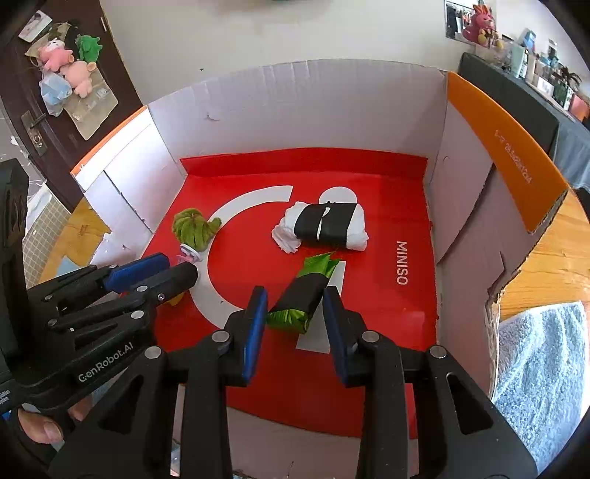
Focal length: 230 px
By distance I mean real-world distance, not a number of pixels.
pixel (x=360, y=125) → pixel (x=398, y=125) length: 3 centimeters
pixel (x=345, y=241) camera range: 14 centimeters
point-to-point distance pixel (x=219, y=176)–pixel (x=322, y=283): 17 centimeters
